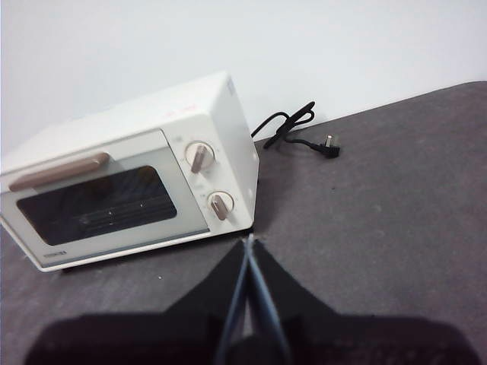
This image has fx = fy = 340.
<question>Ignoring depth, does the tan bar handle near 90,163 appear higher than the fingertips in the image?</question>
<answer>yes</answer>
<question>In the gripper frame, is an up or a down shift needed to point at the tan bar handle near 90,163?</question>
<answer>down</answer>
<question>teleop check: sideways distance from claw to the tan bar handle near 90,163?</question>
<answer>left by 19.2 cm</answer>
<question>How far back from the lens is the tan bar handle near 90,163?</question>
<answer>~41.5 cm</answer>
